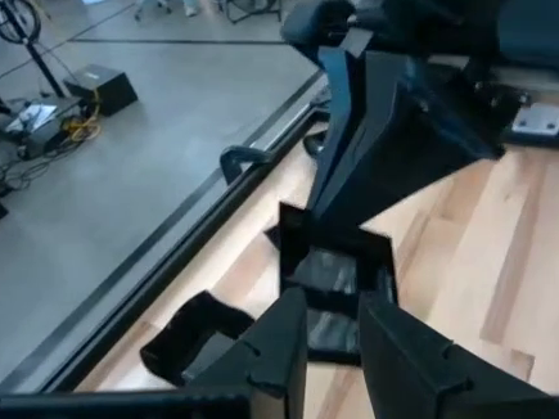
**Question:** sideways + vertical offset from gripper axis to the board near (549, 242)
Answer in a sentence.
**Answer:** To center the board near (549, 242) on the tool axis, the gripper moves 23.2 centimetres to the right and 8.7 centimetres down.

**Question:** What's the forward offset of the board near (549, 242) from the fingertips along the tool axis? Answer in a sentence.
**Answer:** The board near (549, 242) is 27.8 centimetres ahead.

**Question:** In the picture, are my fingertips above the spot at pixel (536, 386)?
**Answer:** Yes.

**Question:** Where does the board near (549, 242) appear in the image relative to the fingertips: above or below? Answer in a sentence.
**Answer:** In the image, the board near (549, 242) is above the fingertips.

